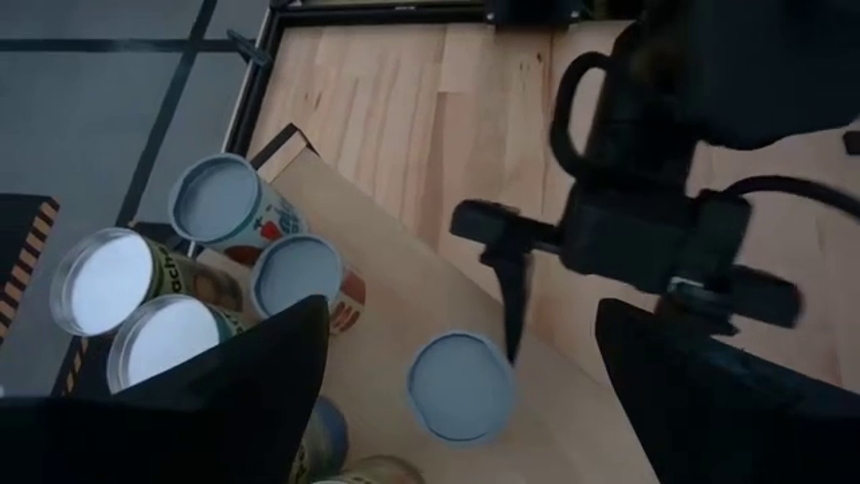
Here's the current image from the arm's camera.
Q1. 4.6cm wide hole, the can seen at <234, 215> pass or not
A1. no

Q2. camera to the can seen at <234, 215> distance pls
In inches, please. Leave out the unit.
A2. 11.0

